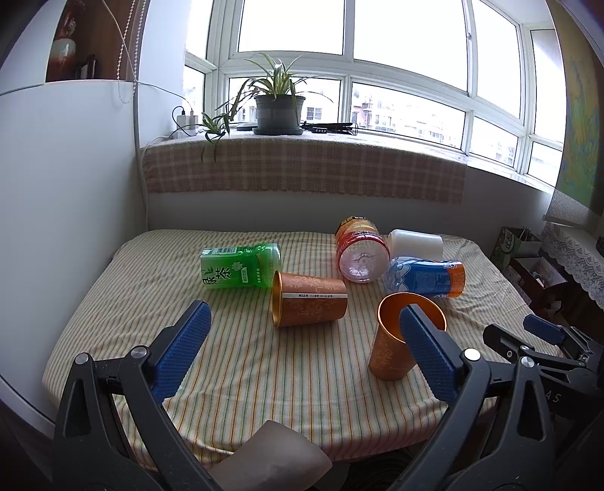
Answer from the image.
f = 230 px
How far is the blue-orange bottle at pixel x=427, y=278 from where the picture was taken, in centimeters? Just the number.
29.3

Estimate depth: the orange metal cup at pixel x=391, y=349. Report lengths in centimeters. Just the number.
18.2

Say which is more distant from the camera: pixel x=364, y=86 or the pink bottle at pixel x=361, y=257.
pixel x=364, y=86

From where this photo was taken, how far away is pixel x=167, y=366, in centimeters? Just the number.
6.4

Of the green bottle at pixel x=240, y=270 and the striped tablecloth at pixel x=234, y=359, which lies nearer to the camera?
striped tablecloth

How far away does the white cup at pixel x=415, y=244 sit from the point where this was shot, in centimeters? Just the number.
35.8

distance from camera to pixel x=278, y=61, in centimeters? Just the number.
97.8

Along the viewing direction, how far away is pixel x=467, y=250, in centimeters? Just the number.
44.8

